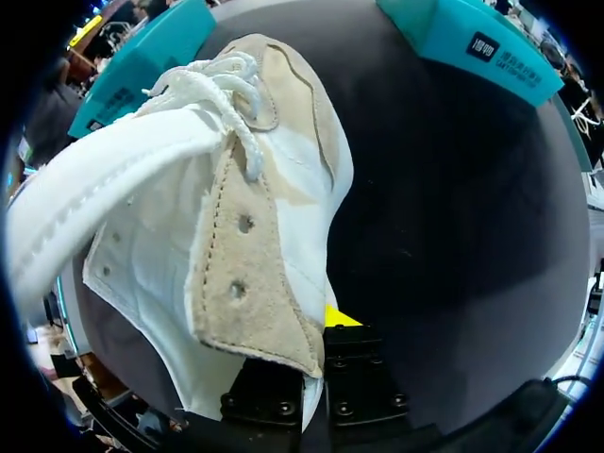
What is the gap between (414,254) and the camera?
6.74 inches

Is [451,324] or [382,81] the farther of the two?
[382,81]

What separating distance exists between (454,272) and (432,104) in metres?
0.203

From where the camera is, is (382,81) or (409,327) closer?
(409,327)

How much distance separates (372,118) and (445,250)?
159 mm

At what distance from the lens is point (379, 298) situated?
6.75 inches

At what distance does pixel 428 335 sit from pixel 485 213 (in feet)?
0.490

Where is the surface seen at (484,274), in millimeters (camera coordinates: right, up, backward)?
(190, -47, -160)

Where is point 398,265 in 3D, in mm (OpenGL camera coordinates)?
(77, -31, -172)

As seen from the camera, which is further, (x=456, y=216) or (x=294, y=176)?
(x=456, y=216)

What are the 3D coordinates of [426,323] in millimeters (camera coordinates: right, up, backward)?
(112, -92, -164)

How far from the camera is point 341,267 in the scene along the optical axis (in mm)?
177

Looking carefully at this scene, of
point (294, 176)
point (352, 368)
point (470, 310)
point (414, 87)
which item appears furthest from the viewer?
point (414, 87)

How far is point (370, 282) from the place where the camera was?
0.569 feet

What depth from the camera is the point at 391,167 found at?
0.180 metres

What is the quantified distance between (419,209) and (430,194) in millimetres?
22

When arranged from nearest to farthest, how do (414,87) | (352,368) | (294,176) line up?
(352,368)
(294,176)
(414,87)

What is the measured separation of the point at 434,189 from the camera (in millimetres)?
173

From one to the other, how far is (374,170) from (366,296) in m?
0.121

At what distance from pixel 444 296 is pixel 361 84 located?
259 millimetres

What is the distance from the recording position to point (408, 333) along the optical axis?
0.542 feet

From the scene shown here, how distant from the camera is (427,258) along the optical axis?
0.169 metres

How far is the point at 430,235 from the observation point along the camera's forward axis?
0.171 metres
